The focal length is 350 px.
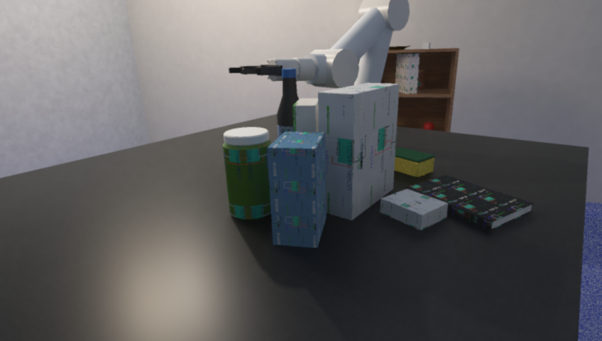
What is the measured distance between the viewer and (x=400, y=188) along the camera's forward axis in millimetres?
708

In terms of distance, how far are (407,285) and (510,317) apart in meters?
0.106

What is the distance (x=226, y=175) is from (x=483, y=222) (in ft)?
1.348

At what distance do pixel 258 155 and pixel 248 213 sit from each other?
99 mm

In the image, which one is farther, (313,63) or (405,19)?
(405,19)

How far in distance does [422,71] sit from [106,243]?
6.253 ft

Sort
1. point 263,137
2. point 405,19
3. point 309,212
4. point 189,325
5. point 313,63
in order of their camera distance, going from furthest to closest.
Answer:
1. point 405,19
2. point 313,63
3. point 263,137
4. point 309,212
5. point 189,325

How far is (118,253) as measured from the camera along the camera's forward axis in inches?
20.00

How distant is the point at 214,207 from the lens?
0.647 meters

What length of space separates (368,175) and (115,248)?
409mm

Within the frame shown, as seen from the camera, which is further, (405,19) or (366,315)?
(405,19)

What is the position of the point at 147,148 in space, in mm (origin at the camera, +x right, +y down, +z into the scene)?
(-461, -65, 1063)

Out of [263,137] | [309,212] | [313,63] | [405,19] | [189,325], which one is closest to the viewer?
[189,325]

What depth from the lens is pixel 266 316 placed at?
0.378 metres

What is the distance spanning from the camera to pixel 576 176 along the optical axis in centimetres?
74.2

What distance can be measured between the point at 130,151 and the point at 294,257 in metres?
0.759

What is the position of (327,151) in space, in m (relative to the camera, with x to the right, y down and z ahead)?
(0.043, -0.030, 0.573)

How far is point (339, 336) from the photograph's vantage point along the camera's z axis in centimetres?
34.9

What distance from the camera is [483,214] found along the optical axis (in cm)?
55.7

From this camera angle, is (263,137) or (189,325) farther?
(263,137)

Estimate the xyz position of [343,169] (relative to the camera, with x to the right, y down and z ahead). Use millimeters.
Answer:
(67, -2, 564)

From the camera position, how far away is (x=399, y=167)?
2.603ft

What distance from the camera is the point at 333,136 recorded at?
559 millimetres
